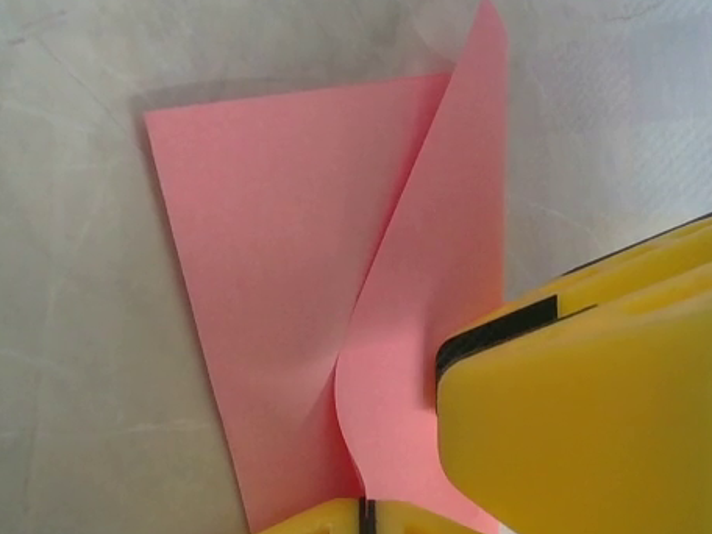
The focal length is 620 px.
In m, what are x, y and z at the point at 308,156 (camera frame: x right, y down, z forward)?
(-0.007, -0.016, 0.089)

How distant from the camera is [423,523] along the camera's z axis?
79mm

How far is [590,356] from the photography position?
5.9 cm

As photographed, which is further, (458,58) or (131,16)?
(458,58)

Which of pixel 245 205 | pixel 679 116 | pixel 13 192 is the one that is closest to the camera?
pixel 13 192

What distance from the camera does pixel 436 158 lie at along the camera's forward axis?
109 mm

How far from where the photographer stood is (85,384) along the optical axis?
0.217 ft

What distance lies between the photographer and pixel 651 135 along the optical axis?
19.0 cm

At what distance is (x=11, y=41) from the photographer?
2.40 inches

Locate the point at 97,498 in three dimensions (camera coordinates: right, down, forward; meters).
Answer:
(-0.029, 0.026, 0.067)

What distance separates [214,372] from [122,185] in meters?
0.026

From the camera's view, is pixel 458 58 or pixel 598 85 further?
pixel 598 85

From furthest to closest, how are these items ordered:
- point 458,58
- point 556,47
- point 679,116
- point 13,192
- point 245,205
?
point 679,116 → point 556,47 → point 458,58 → point 245,205 → point 13,192

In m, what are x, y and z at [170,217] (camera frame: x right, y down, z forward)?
(-0.022, -0.006, 0.073)

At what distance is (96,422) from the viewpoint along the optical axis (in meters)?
0.067

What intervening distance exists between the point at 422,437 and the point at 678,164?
0.159 metres

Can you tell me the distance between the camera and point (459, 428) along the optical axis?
2.96 inches

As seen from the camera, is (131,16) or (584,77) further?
(584,77)

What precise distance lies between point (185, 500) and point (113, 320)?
0.081 feet

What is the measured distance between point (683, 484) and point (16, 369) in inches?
2.52

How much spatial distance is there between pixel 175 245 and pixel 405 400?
48 millimetres

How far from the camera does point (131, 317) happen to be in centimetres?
7.0
